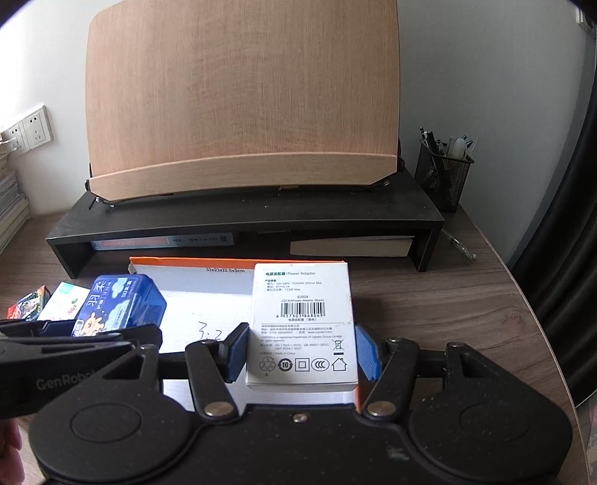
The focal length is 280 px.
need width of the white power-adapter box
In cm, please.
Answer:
~5.1 centimetres
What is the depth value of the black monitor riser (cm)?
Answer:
~26.0 centimetres
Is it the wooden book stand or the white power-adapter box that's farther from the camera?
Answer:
the wooden book stand
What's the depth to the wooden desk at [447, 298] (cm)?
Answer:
~28.1 centimetres
